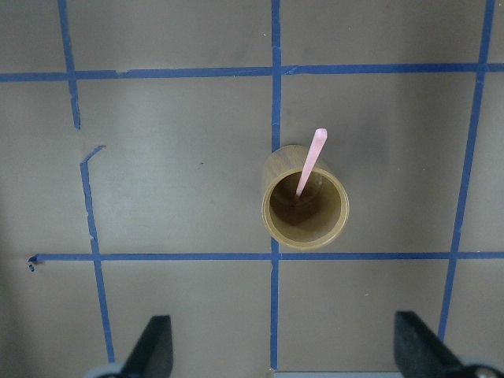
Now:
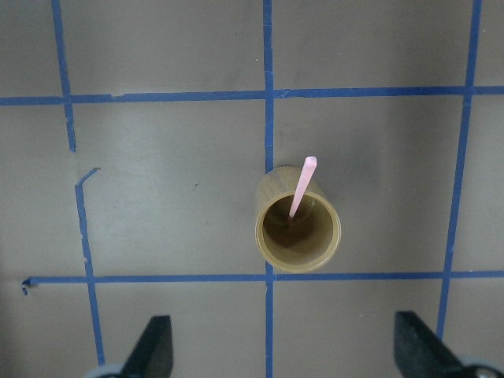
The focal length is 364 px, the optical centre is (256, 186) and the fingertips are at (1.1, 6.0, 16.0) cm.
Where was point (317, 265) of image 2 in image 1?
[324, 243]
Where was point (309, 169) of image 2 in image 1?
[319, 141]
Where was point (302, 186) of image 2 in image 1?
[310, 161]
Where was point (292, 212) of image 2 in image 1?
[299, 189]
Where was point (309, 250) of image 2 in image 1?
[315, 228]
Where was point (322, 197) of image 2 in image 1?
[330, 174]
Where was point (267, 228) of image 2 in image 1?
[273, 206]
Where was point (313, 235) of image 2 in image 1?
[319, 213]
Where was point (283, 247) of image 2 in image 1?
[290, 225]
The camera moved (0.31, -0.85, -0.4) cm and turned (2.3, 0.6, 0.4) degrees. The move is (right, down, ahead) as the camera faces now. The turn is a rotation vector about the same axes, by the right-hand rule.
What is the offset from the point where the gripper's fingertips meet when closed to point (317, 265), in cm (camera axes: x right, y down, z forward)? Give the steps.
Match in image 1: (324, 243)
Lens distortion: small
Without the rotation = (324, 243) rotated by (-2.3, -0.6, -0.4) degrees = (321, 257)
Disparity in y = 257 - 265 = -8 px, too small to triangulate
Estimated depth ≈ 35.5 cm
Right of the camera = (x - centre x) × depth / focal length = (317 - 256) × 35.5 / 364 = 5.9 cm
Down from the camera = (y - centre y) × depth / focal length = (265 - 186) × 35.5 / 364 = 7.7 cm
From the fingertips = (right, down, depth) - fingertips = (5.9, 7.7, 35.5) - (1.1, 6.0, 16.0) = (4.8, 1.7, 19.5) cm
If I closed now, would that point be between the fingertips? no
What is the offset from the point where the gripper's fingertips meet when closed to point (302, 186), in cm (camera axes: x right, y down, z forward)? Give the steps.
Match in image 1: (310, 161)
Lens distortion: small
Without the rotation = (310, 161) rotated by (-2.3, -0.6, -0.4) degrees = (306, 175)
Disparity in y = 175 - 186 = -11 px
Pixels from centre = 175 - 186 = -11 px
Depth = (focal length × move down - pixels from centre × move ahead) / disparity = (364 × (-0.85) - (-11) × (-0.4)) / (-11) = (-309.4 - 4.4) / (-11) = -313.8 / (-11) = 28.5 cm
Right of the camera = (x - centre x) × depth / focal length = (302 - 256) × 28.5 / 364 = 3.6 cm
Down from the camera = (y - centre y) × depth / focal length = (186 - 186) × 28.5 / 364 = 0.0 cm
From the fingertips = (right, down, depth) - fingertips = (3.6, 0.0, 28.5) - (1.1, 6.0, 16.0) = (2.5, -6.0, 12.5) cm
If I closed now, would that point be between the fingertips? no
